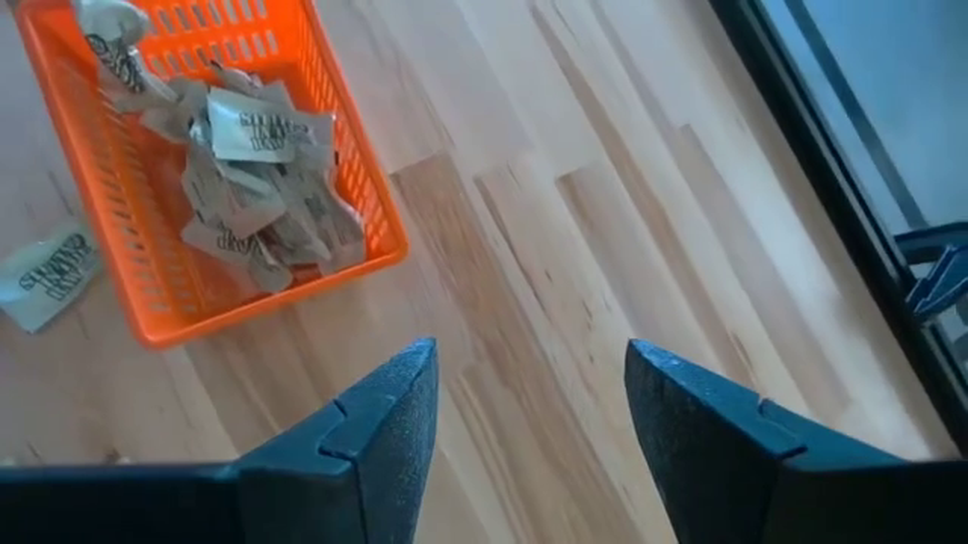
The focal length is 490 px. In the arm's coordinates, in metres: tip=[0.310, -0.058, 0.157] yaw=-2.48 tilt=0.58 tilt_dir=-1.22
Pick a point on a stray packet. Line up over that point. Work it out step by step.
Stray packet: at (49, 271)
Spot straight below the gripper: (450, 366)
Gap right in the image ≈ -0.193 m
Gap up in the image ≈ 0.043 m
Image right, in the arm's axes = (cos(yaw), sin(yaw)) = (cos(-2.48), sin(-2.48)) = (-0.789, -0.614)
Image up, in the arm's axes = (-sin(yaw), cos(yaw)) = (0.614, -0.789)
Move = gap right * image right + gap up * image up = -0.193 * (-0.789, -0.614) + 0.043 * (0.614, -0.789) = (0.179, 0.085) m
Target = tip + move = (0.310, -0.058) + (0.179, 0.085) = (0.489, 0.027) m
Length of the move = sqrt(0.179^2 + 0.085^2) = 0.198 m
Already lined up (within 0.02 m)? 0.198 >= 0.02, so no
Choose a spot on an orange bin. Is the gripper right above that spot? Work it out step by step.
Orange bin: at (186, 299)
Spot straight below the gripper: (450, 366)
Gap right in the image ≈ -0.131 m
Gap up in the image ≈ 0.030 m
Image right, in the arm's axes = (cos(yaw), sin(yaw)) = (cos(-2.48), sin(-2.48)) = (-0.789, -0.614)
Image up, in the arm's axes = (-sin(yaw), cos(yaw)) = (0.614, -0.789)
Move = gap right * image right + gap up * image up = -0.131 * (-0.789, -0.614) + 0.030 * (0.614, -0.789) = (0.122, 0.057) m
Target = tip + move = (0.310, -0.058) + (0.122, 0.057) = (0.432, -0.001) m
Length of the move = sqrt(0.122^2 + 0.057^2) = 0.135 m
Lined up (within 0.02 m)? 0.135 >= 0.02, so no
